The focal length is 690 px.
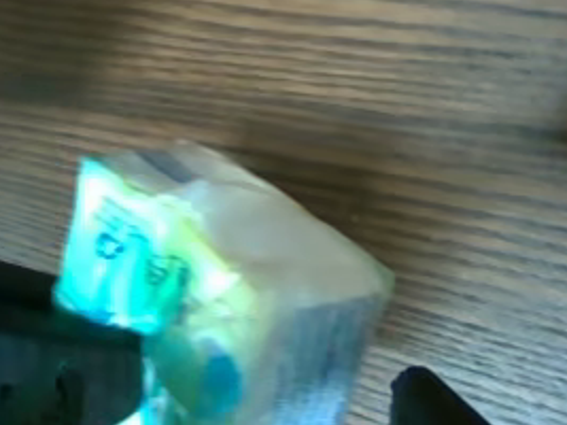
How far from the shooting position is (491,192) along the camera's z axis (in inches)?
5.51

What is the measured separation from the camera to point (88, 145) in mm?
186

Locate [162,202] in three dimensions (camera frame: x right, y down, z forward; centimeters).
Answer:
(-1.8, -0.2, 10.2)

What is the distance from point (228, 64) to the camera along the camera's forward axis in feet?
0.524

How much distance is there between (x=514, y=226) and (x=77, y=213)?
0.084 metres

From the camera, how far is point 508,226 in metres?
0.140

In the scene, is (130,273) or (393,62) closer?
(130,273)

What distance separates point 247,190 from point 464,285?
60mm

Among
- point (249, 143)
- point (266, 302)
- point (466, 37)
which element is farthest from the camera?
point (249, 143)

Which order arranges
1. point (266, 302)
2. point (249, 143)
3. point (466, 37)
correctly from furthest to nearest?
point (249, 143)
point (466, 37)
point (266, 302)

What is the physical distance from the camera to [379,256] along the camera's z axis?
0.155 meters

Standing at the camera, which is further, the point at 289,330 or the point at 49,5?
the point at 49,5

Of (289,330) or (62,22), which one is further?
(62,22)

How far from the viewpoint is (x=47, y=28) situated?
0.599 ft

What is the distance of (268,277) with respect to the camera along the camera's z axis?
0.092 meters

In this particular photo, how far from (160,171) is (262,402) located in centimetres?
3.9

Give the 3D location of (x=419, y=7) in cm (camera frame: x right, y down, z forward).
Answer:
(2.7, -4.1, 13.6)

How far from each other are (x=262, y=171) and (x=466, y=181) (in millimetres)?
47

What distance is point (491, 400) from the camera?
0.497 feet

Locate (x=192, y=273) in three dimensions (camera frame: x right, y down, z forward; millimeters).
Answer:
(-13, 8, 98)

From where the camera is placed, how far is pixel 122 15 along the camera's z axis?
0.170m

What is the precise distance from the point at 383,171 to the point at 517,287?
3.6 centimetres

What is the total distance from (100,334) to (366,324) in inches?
1.66
